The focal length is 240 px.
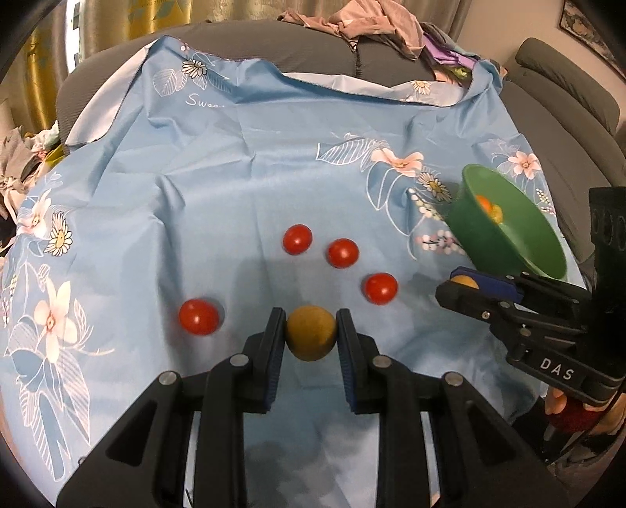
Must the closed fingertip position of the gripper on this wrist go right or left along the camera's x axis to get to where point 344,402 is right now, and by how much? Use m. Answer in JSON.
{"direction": "right", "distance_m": 0.022}

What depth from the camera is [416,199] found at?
0.254 m

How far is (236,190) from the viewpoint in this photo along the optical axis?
0.841 ft

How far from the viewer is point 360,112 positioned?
1.473 ft

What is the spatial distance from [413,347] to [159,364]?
0.193 metres

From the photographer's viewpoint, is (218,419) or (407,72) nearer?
(218,419)

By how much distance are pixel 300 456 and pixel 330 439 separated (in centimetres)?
2.4

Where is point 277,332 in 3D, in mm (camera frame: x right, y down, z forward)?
(-15, 32, 96)

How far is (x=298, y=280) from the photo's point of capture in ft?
0.684

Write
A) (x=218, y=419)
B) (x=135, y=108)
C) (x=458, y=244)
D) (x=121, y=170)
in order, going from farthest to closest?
(x=135, y=108)
(x=121, y=170)
(x=458, y=244)
(x=218, y=419)

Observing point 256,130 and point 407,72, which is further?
point 407,72

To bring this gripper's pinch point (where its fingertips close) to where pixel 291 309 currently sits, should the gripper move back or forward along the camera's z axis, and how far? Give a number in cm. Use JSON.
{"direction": "forward", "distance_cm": 6.2}

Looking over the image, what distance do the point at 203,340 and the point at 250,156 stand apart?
20.1 cm

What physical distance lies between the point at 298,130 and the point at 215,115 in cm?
14.9

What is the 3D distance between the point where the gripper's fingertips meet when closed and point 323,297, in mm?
72

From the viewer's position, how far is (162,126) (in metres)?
0.306

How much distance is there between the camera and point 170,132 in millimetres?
298

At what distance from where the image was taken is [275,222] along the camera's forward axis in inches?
9.54

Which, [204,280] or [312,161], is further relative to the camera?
[312,161]

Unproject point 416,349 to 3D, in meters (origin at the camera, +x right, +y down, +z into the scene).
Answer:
(0.085, 0.077, 0.174)

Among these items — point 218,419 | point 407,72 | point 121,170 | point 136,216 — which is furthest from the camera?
point 407,72

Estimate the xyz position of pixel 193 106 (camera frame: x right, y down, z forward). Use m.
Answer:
(-0.242, -0.299, 0.366)

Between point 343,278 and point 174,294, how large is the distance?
147mm

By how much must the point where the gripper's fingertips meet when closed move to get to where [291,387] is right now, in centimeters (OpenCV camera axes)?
(-1.6, 6.0, 2.3)

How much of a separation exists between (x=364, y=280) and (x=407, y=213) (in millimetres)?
105

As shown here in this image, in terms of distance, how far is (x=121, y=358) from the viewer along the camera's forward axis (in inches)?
5.26

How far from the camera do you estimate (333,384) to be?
159 mm
